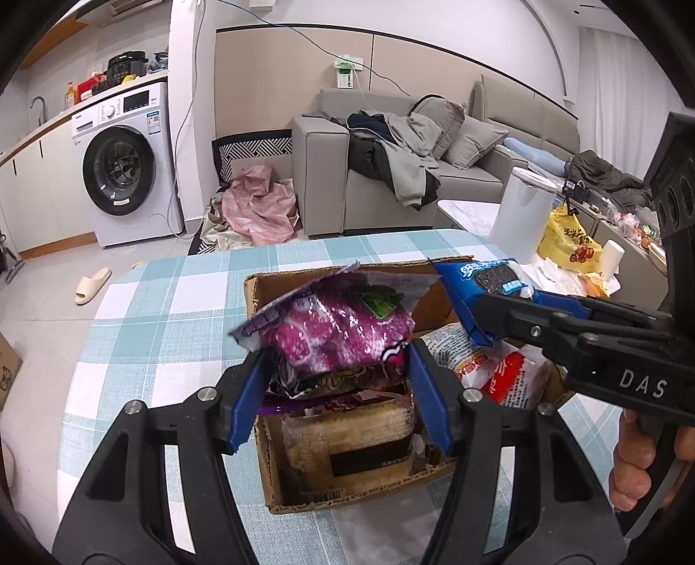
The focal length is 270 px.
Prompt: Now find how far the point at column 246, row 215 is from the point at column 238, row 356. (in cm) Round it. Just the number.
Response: 139

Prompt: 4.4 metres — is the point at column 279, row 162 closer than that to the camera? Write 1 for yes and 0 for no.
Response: 1

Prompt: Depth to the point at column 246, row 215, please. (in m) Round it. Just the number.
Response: 1.53

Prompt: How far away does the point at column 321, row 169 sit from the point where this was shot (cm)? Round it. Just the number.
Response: 125

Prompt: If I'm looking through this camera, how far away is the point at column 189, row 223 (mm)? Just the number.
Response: 1458

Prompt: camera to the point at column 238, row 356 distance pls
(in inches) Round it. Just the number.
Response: 11

